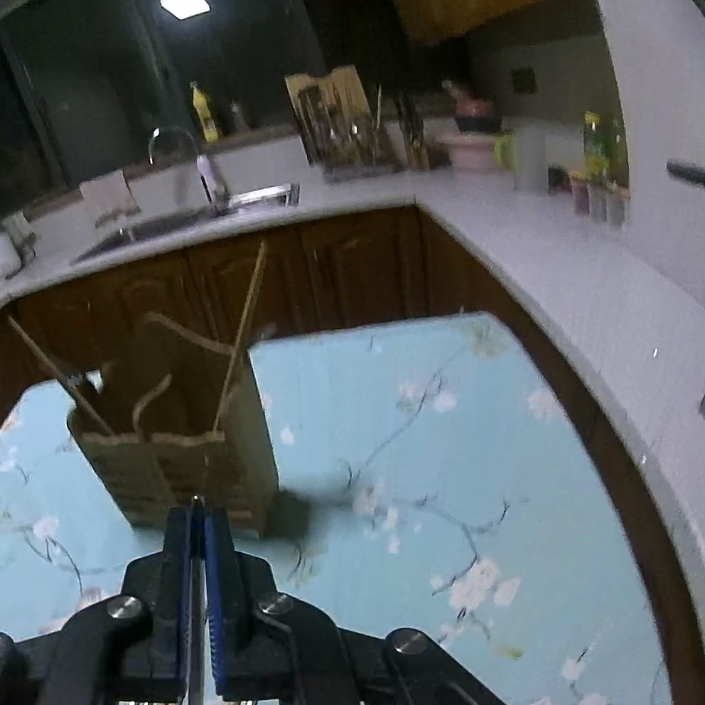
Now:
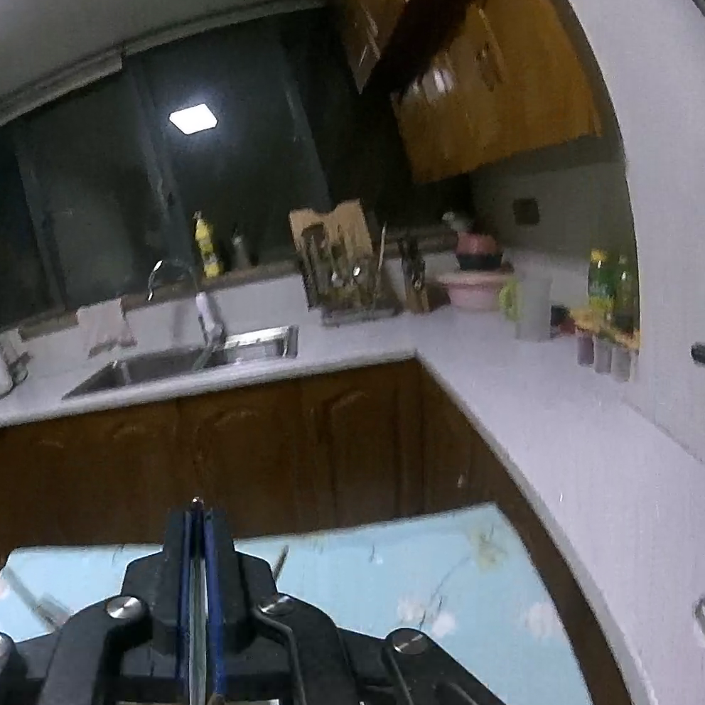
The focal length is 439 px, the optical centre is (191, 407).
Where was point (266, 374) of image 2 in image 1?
[269, 220]
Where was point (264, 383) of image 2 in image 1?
[267, 229]
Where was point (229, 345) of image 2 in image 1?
[232, 203]
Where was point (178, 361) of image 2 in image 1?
[183, 220]
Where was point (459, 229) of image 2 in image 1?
[457, 95]
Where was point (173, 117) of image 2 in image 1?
[164, 3]
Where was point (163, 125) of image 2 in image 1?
[154, 9]
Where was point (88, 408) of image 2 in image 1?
[97, 268]
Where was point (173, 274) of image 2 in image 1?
[173, 141]
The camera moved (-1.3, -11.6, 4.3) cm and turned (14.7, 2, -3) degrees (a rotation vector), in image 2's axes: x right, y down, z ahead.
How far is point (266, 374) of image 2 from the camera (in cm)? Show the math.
Same point in image 1: (269, 220)
Lens distortion: too large to triangulate
Depth by eye: about 121.8 cm
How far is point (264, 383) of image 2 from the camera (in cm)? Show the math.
Same point in image 1: (267, 229)
Lens distortion: too large to triangulate
Depth by eye: about 123.8 cm
